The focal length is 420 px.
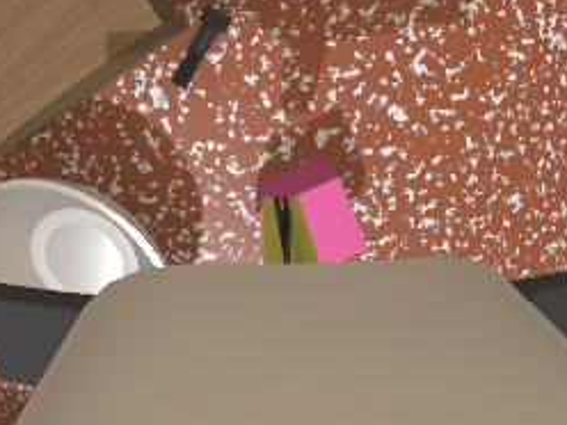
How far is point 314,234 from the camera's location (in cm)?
16.4

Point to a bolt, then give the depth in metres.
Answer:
[202,44], 0.155 metres

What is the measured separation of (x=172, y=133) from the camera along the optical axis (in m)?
0.178

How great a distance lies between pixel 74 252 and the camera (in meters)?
0.193

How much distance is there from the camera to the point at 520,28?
0.170m

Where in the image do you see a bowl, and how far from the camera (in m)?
(46, 238), 0.189 m

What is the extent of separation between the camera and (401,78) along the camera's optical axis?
0.176m

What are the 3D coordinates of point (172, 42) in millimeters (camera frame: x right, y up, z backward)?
(-46, 71, -163)

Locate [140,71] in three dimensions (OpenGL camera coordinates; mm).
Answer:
(-61, 59, -166)

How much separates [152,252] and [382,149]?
4.30 inches

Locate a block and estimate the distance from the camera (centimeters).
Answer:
(42, 37), 11.0 centimeters

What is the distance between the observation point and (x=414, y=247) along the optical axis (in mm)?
209

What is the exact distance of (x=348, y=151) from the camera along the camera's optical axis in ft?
0.613

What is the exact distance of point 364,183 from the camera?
19.3cm
